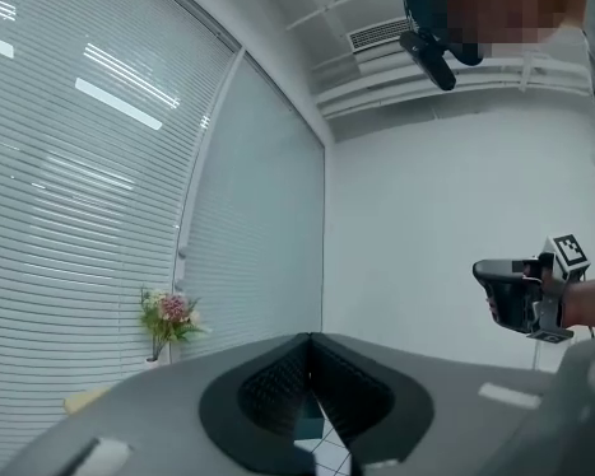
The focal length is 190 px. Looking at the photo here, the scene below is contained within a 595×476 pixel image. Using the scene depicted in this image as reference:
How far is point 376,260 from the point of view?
142.2 centimetres

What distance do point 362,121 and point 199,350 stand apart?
239.0 cm

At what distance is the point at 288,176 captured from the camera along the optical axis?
1.19 metres

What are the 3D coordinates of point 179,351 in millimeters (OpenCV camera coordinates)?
(-391, 366, 522)

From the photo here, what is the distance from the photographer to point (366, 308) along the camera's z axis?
1351 mm

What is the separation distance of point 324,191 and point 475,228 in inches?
49.55

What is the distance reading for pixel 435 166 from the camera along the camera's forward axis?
4.473ft

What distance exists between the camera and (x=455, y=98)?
4.569 feet

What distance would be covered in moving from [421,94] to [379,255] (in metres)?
1.53

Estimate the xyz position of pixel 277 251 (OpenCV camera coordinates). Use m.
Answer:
(-0.111, 0.072, 1.032)

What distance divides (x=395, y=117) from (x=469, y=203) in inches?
46.59

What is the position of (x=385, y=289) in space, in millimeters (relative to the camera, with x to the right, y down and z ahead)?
(655, 388, 1320)

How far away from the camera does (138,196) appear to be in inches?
19.18

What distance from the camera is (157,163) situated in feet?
1.76

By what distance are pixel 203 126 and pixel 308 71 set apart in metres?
1.54

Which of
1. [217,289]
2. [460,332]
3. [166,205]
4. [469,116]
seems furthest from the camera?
[469,116]

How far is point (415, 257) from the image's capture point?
1270mm

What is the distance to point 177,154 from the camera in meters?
0.60

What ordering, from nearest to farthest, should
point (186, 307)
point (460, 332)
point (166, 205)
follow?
point (186, 307) → point (166, 205) → point (460, 332)

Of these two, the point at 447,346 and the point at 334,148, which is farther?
the point at 334,148

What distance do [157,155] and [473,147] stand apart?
2172 mm

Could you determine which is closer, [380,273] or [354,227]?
[380,273]

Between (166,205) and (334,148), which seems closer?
(166,205)
